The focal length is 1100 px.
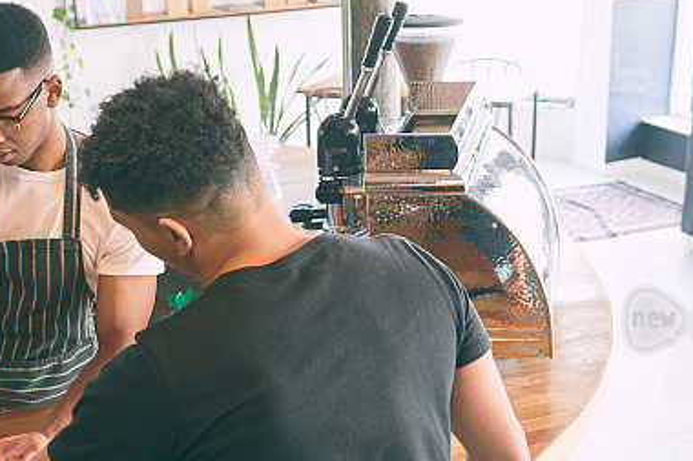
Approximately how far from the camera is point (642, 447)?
4.16m

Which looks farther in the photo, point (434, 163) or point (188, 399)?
point (434, 163)

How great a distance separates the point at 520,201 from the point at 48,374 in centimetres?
114

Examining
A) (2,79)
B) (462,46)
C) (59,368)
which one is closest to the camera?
(2,79)

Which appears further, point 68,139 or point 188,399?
point 68,139

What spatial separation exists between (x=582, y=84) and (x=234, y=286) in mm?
7099

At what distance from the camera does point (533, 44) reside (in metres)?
9.03

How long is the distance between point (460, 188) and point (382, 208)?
16 cm

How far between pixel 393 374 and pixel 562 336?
1349 mm

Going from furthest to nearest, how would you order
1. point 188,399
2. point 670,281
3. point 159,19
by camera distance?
point 159,19
point 670,281
point 188,399

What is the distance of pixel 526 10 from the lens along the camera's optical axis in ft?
29.4

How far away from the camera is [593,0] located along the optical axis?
25.1 feet

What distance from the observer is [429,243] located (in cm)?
229

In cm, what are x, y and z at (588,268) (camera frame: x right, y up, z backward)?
(66, -11, -302)

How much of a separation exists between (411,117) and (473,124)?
14 cm

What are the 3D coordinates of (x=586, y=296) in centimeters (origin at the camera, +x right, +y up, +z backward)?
(60, -17, -277)

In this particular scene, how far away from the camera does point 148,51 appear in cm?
774

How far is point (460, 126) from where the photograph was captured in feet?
7.94

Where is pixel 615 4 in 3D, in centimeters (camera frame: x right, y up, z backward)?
(177, 149, -748)

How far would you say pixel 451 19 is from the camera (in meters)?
2.92

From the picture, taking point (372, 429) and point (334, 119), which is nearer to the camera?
point (372, 429)

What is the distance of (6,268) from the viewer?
2331mm

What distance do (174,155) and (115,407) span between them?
29 centimetres
